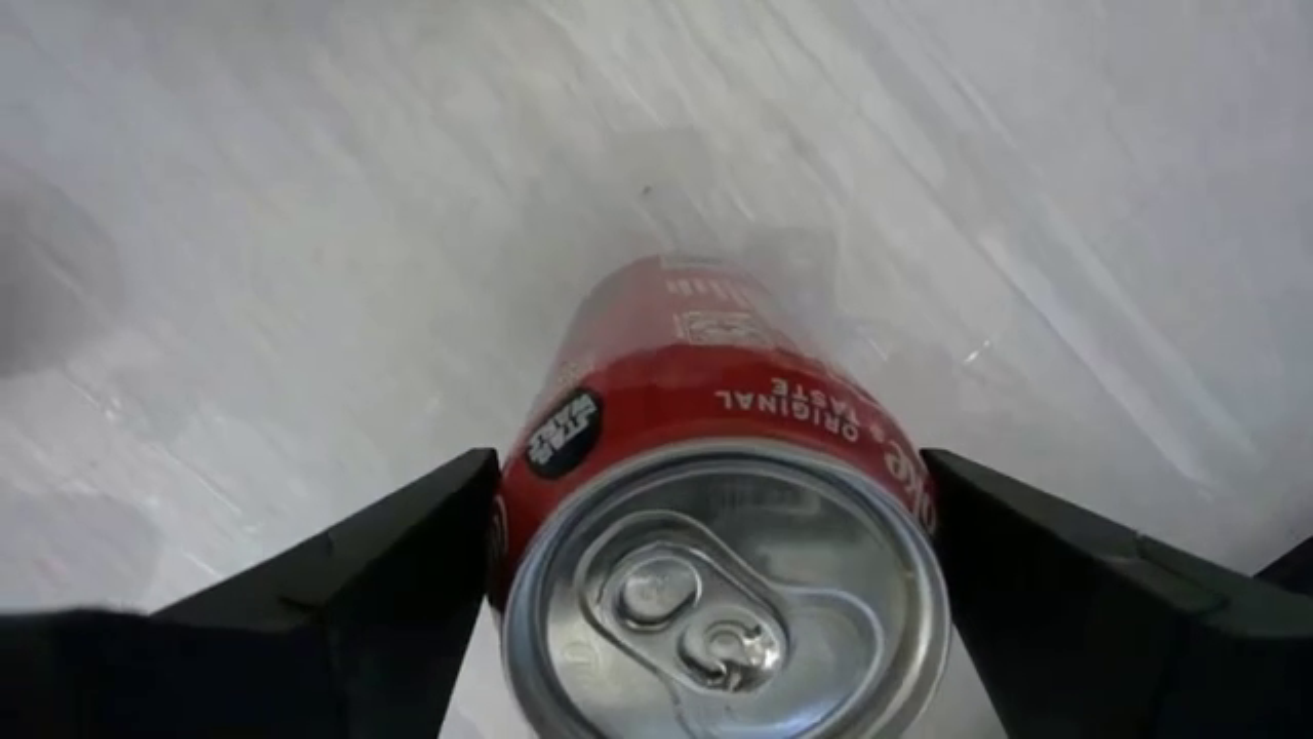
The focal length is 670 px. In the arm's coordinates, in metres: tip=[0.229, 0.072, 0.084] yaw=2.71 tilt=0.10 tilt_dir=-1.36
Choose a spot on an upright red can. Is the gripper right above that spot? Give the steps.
Upright red can: at (721, 512)
Spot straight below the gripper: (721, 484)
Offset right in the picture ≈ -0.001 m
Offset up in the picture ≈ 0.009 m, ignoring height (the point only appears below the landing spot because of the viewpoint)
Picture right, in the arm's axes = (cos(yaw), sin(yaw)) = (cos(2.71), sin(2.71)) = (-0.908, 0.418)
Picture up, in the arm's axes = (-sin(yaw), cos(yaw)) = (-0.418, -0.908)
Move = offset right · picture right + offset up · picture up = -0.001 · (-0.908, 0.418) + 0.009 · (-0.418, -0.908) = (-0.003, -0.009) m
Target = tip + move = (0.229, 0.072) + (-0.003, -0.009) = (0.226, 0.063) m
Length of the move = √((-0.003)² + (-0.009)²) = 0.009 m
Lined up (within 0.02 m)? 0.009 < 0.02, so yes
